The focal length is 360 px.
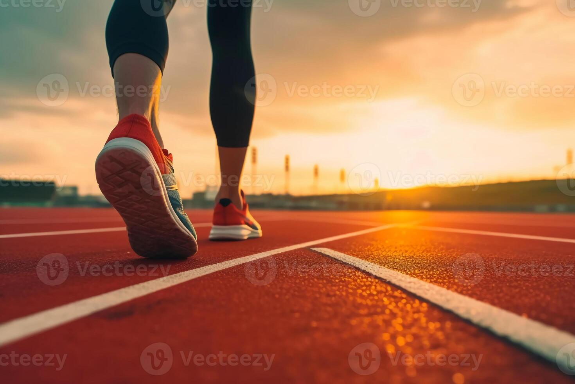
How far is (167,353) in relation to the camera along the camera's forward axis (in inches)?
26.1

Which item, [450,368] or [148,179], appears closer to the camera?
[450,368]

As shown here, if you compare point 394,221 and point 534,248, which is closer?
point 534,248

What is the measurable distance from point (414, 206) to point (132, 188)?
3049 cm

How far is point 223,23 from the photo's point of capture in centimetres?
230

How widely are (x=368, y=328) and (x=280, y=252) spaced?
43.8 inches

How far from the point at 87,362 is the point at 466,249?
84.0 inches

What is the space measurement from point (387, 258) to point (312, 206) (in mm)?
24706

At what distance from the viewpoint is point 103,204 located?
31.3 m

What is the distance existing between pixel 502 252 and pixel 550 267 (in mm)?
508

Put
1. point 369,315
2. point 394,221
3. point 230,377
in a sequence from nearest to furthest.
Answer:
point 230,377, point 369,315, point 394,221

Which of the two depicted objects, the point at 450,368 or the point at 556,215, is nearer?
the point at 450,368

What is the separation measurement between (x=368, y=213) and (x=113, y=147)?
43.2 feet

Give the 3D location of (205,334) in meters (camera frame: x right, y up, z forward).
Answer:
(-0.17, -0.30, 0.74)

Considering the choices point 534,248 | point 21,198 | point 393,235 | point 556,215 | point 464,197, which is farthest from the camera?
point 464,197

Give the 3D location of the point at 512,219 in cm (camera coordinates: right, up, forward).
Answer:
(539, -65, 850)

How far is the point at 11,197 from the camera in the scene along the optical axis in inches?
1373

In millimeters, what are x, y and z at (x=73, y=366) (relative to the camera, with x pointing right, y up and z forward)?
(-365, -298, 605)

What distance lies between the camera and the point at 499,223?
5484 millimetres

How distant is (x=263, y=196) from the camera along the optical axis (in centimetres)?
4234

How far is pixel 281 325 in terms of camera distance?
2.56ft

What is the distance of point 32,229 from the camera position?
3629 mm

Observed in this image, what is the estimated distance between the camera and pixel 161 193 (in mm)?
1378
